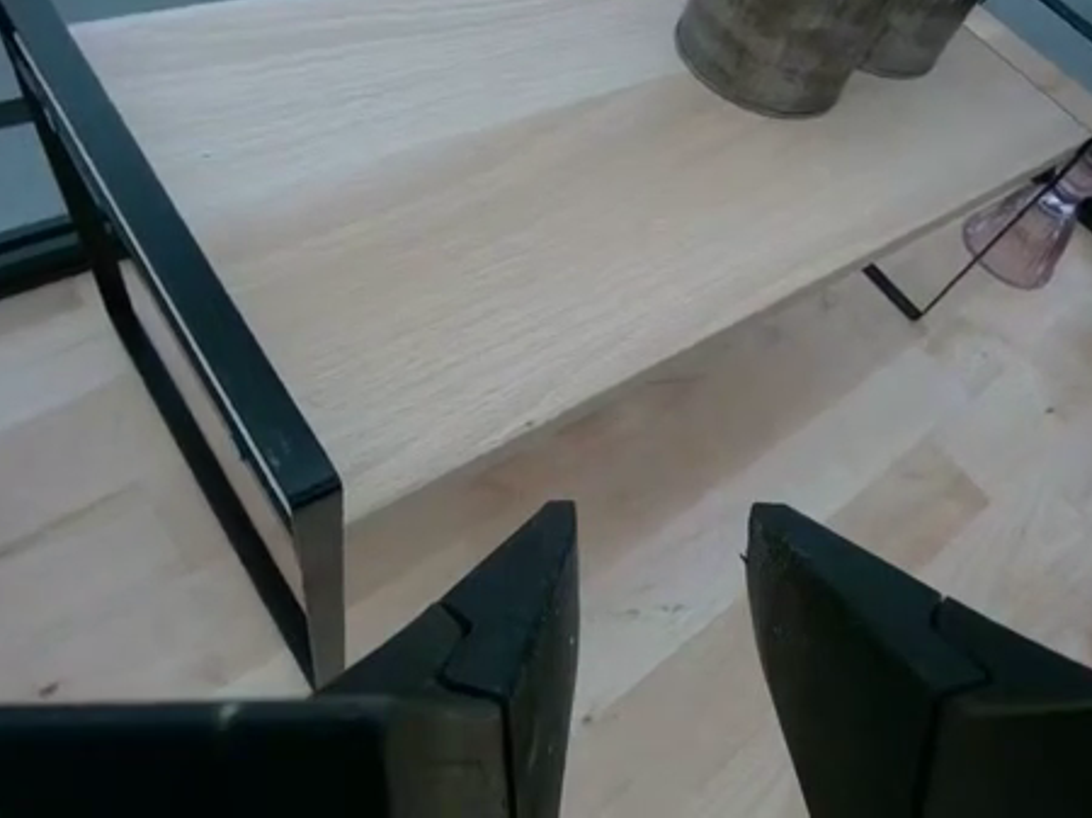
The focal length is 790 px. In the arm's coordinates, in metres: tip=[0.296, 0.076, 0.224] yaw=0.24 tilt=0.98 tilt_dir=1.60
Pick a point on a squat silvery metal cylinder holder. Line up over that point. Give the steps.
Squat silvery metal cylinder holder: at (789, 1)
Going straight down, the gripper lands at: (428, 774)
Error right in the image ≈ 0.076 m
Error up in the image ≈ 0.227 m
Image right, in the arm's axes = (cos(yaw), sin(yaw)) = (cos(0.24), sin(0.24)) = (0.971, 0.238)
Image up, in the arm's axes = (-sin(yaw), cos(yaw)) = (-0.238, 0.971)
Move = error right × image right + error up × image up = 0.076 × (0.971, 0.238) + 0.227 × (-0.238, 0.971) = (0.020, 0.239) m
Goal = tip + move = (0.296, 0.076) + (0.020, 0.239) = (0.316, 0.315) m
Length of the move = √(0.020² + 0.239²) = 0.240 m
Lined up already (within 0.02 m)? 0.240 ≥ 0.02, so no
